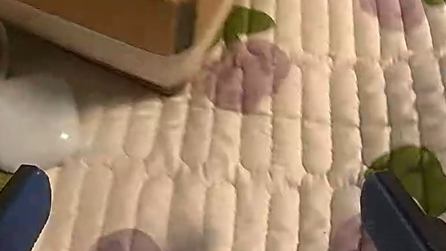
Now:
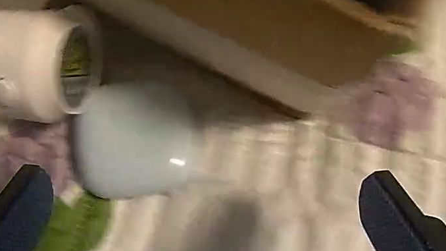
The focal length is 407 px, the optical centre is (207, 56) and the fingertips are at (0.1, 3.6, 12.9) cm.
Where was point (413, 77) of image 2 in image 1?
[268, 51]
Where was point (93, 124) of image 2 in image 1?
out of view
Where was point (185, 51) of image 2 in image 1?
[66, 44]
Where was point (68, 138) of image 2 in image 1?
out of view
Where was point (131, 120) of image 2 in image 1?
[26, 106]
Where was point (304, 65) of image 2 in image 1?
[146, 45]
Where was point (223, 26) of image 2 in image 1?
[80, 18]
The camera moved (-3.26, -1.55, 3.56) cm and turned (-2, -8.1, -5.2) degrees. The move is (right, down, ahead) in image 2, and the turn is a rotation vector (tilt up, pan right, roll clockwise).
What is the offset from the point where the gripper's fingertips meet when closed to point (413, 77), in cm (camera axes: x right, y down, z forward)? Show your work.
In image 1: (268, 51)
Lens distortion: too large to triangulate
Depth: about 16.9 cm
Right of the camera: about 9.4 cm
Down from the camera: about 1.0 cm
From the fingertips = (right, down, depth) - fingertips = (9.4, 1.0, 16.9) - (0.1, 3.6, 12.9) = (9.3, -2.6, 4.0) cm
If I closed now, would that point be between the fingertips? no
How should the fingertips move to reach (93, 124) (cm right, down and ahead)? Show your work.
In image 1: out of view, so can't triangulate
Depth: about 15.5 cm
Right of the camera: about -4.5 cm
Down from the camera: about 2.7 cm
From the fingertips = (right, down, depth) - fingertips = (-4.5, 2.7, 15.5) - (0.1, 3.6, 12.9) = (-4.6, -0.9, 2.6) cm
If I closed now, would that point be between the fingertips? no
